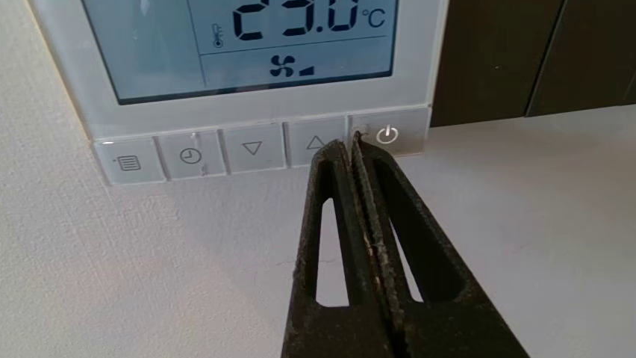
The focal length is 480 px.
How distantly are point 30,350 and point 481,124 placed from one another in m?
0.177

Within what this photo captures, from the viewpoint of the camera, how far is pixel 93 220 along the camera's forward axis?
14.3 centimetres

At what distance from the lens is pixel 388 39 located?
10.6cm

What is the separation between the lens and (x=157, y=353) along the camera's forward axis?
7.32 inches

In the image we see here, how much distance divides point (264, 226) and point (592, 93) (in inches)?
4.00

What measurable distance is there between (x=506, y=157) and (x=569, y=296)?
8.6 cm

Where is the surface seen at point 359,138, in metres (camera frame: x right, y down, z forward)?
(0.010, -0.010, 0.121)

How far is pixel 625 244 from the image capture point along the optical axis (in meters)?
0.188

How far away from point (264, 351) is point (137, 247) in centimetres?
7.5

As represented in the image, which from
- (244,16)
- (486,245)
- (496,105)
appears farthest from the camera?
(486,245)

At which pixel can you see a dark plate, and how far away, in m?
(579, 7), 0.118 m

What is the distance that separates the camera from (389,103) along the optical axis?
116 mm

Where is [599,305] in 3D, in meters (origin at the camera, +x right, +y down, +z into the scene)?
(0.118, 0.053, 0.210)

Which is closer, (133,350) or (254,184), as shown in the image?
(254,184)

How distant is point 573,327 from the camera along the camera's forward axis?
0.714 ft

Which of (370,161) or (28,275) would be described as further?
(28,275)

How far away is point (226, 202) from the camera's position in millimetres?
148

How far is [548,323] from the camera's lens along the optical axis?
213 mm
